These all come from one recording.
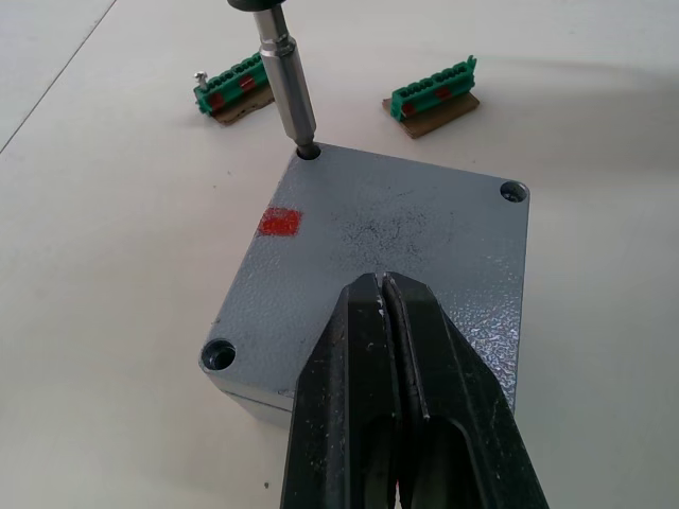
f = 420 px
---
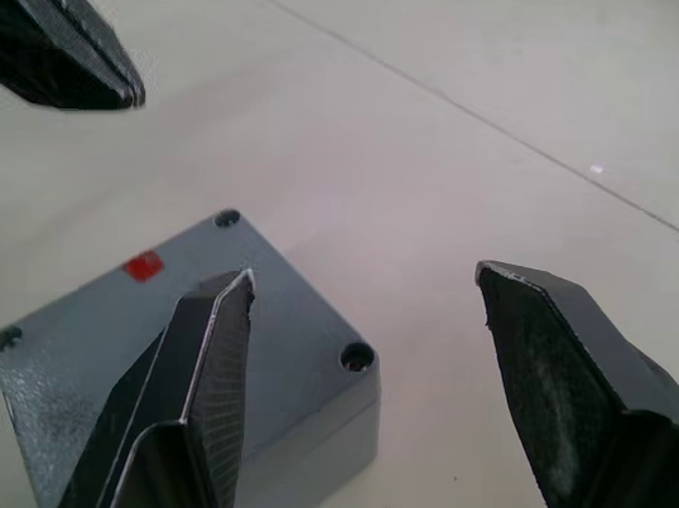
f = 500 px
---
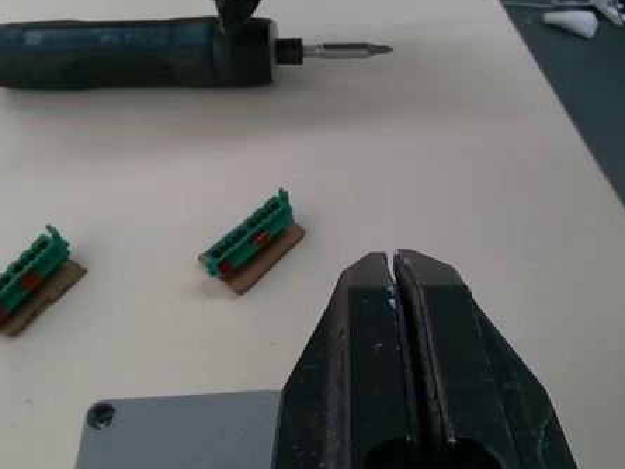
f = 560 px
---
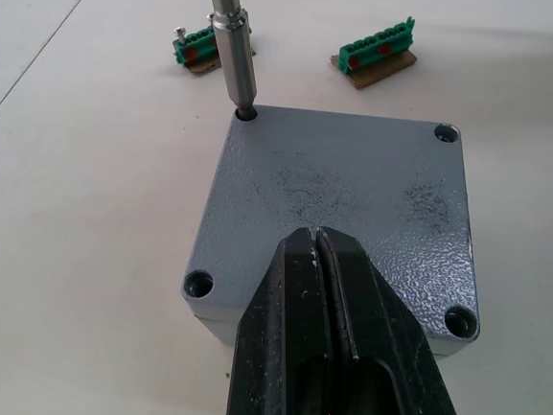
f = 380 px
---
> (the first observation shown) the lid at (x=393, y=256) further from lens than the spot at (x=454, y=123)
No
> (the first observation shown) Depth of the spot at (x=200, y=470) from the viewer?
12 cm
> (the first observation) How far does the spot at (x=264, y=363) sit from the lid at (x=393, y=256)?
4 cm
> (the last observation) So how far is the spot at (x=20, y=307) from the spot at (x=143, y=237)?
5 cm
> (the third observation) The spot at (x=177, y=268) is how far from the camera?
24 cm
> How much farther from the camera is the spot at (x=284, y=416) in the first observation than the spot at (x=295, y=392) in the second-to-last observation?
5 cm
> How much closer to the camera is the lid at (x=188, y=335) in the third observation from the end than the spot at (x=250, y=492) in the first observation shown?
5 cm
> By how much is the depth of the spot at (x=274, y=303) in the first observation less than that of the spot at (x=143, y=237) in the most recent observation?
6 cm
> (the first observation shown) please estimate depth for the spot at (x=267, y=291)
10 cm
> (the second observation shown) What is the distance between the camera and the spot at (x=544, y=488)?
7 cm
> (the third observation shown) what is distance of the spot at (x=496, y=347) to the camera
7 cm
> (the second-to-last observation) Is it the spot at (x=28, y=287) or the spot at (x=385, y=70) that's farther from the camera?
The spot at (x=385, y=70)
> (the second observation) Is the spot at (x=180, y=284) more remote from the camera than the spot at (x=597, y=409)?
Yes
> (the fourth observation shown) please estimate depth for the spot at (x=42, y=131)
20 cm
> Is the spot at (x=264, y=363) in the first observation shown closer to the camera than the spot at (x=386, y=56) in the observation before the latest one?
Yes
